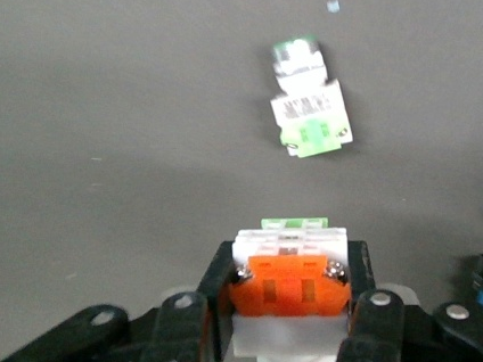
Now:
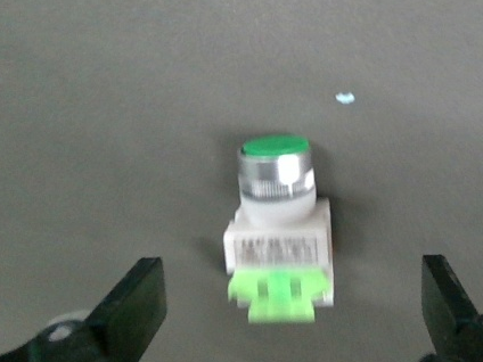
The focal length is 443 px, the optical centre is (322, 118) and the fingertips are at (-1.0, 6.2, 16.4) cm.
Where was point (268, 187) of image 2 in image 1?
[293, 65]
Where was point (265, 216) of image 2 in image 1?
[296, 84]
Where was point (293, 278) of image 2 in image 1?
[322, 122]
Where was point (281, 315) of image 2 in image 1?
[319, 148]
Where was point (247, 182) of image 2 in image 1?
[280, 66]
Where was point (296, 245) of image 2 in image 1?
[319, 99]
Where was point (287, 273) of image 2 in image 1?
[317, 119]
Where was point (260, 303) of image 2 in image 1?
[303, 143]
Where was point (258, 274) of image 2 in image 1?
[298, 123]
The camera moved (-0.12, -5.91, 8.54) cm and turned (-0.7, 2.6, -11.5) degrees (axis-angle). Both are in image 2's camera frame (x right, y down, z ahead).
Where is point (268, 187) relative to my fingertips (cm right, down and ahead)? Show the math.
In image 1: (293, 65)
Lens distortion: small
Without the rotation = (293, 65) rotated by (0.7, -2.6, 11.5) degrees = (285, 53)
Parallax in y = 53 - 187 = -134 px
Pixels from centre = 53 - 118 = -65 px
Depth = (focal length × move down - pixels from centre × move ahead) / parallax = (443 × (-5.91) - (-65) × 8.54) / (-134) = (-2618.13 - (-555.1)) / (-134) = -2063.03 / (-134) = 15.4 cm
Right of the camera = (x - centre x) × depth / focal length = (268 - 322) × 15.4 / 443 = -1.9 cm
Down from the camera = (y - centre y) × depth / focal length = (187 - 118) × 15.4 / 443 = 2.4 cm
Offset = (right, down, depth) - fingertips = (-1.9, 2.4, 15.4) - (-1.0, 6.2, 16.4) = (-0.9, -3.8, -1.0) cm
Would the fingertips close on that exact spot? no
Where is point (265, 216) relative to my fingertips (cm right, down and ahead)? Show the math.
In image 1: (296, 84)
Lens distortion: small
Without the rotation = (296, 84) rotated by (0.7, -2.6, 11.5) degrees = (284, 72)
Parallax in y = 72 - 216 = -144 px
Pixels from centre = 72 - 118 = -46 px
Depth = (focal length × move down - pixels from centre × move ahead) / parallax = (443 × (-5.91) - (-46) × 8.54) / (-144) = (-2618.13 - (-392.84)) / (-144) = -2225.29 / (-144) = 15.5 cm
Right of the camera = (x - centre x) × depth / focal length = (265 - 322) × 15.5 / 443 = -2.0 cm
Down from the camera = (y - centre y) × depth / focal length = (216 - 118) × 15.5 / 443 = 3.4 cm
Offset = (right, down, depth) - fingertips = (-2.0, 3.4, 15.5) - (-1.0, 6.2, 16.4) = (-1.0, -2.8, -0.9) cm
Would the fingertips close on that exact spot? no
